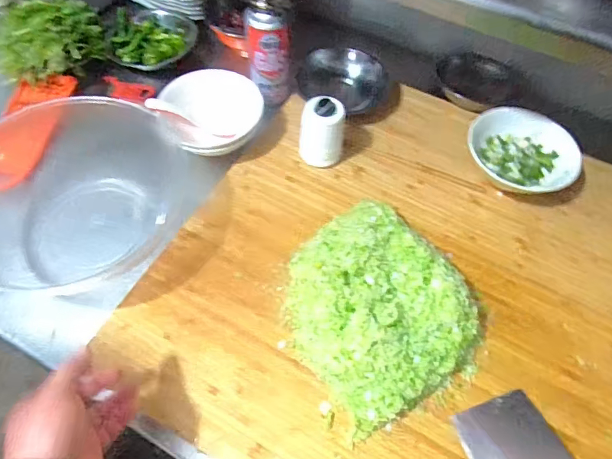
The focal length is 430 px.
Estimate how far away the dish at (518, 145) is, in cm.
65.0
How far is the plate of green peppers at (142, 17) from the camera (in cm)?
80.0
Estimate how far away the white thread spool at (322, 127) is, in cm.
64.0
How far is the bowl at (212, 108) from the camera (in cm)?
66.5
